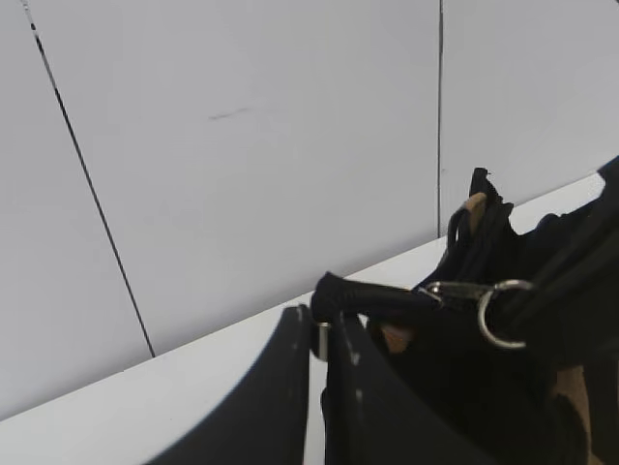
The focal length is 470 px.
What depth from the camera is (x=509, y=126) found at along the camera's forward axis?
0.605 m

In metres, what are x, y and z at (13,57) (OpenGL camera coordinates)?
(-0.212, 0.114, -0.344)

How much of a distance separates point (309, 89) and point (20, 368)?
0.375 meters

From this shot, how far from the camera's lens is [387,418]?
0.072 m

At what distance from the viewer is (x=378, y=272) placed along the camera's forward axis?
22.52 inches

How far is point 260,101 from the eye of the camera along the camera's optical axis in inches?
17.44

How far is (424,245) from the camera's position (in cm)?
61.1

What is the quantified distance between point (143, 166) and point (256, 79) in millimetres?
127

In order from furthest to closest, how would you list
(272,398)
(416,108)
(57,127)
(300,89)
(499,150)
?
(499,150), (416,108), (300,89), (57,127), (272,398)

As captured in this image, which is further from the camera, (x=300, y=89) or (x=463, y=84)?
(x=463, y=84)

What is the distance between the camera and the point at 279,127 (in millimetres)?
463

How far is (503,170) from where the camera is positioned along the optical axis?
63.6cm

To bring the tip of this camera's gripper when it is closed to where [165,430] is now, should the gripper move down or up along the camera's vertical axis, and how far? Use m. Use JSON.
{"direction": "down", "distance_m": 0.151}

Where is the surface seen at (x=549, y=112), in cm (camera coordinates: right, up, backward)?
(31.4, 13.5, -62.8)

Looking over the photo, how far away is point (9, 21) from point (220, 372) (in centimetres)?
33.7

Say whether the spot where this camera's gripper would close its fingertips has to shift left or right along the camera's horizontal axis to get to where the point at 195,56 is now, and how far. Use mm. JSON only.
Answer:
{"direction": "left", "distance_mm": 97}

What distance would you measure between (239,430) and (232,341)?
44.7cm

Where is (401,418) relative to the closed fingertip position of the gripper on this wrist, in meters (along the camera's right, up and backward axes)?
(0.012, 0.001, 0.048)

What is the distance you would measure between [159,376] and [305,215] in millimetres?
219

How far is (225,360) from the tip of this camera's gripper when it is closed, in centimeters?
38.0

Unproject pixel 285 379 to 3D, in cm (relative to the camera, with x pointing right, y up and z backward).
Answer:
(-0.4, -2.9, -8.4)

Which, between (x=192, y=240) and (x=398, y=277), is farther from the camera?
(x=398, y=277)

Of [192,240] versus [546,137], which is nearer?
[192,240]

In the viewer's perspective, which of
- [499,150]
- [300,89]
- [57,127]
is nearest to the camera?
[57,127]

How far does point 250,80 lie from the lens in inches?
16.94

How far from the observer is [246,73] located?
42.6cm
